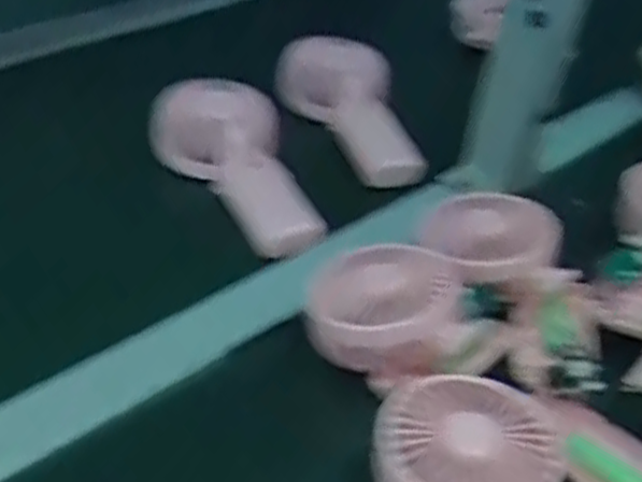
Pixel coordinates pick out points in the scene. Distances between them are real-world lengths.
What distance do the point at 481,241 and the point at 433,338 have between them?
128 millimetres

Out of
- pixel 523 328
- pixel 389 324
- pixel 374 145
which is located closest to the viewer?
pixel 389 324

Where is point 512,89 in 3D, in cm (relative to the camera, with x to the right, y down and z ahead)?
(13.9, -11.0, 62.2)

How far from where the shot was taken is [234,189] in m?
0.61

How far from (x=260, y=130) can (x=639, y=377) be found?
0.31 meters

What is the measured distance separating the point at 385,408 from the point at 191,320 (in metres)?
0.15

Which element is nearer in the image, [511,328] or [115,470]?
[115,470]

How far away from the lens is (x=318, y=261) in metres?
0.54

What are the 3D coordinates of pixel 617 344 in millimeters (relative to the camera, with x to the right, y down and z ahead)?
(181, 63, 521)

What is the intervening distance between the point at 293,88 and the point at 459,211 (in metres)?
0.21

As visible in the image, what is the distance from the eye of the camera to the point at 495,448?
0.42 metres

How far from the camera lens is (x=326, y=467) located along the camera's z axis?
0.45m

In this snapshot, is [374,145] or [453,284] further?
[374,145]

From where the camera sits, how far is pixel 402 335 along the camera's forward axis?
47.8cm

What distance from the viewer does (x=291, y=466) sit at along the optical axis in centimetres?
44.2

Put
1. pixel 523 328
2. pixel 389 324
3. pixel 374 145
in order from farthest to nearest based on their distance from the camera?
pixel 374 145 → pixel 523 328 → pixel 389 324

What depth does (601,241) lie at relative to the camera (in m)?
0.61

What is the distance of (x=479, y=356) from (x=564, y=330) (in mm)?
55

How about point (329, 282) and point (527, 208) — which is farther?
point (527, 208)

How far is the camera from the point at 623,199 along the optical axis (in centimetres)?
63.5

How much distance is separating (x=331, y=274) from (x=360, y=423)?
3.53 inches

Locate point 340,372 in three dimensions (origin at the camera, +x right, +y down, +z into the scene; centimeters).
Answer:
(1.1, 7.6, 49.6)

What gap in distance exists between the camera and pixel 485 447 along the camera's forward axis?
419 mm
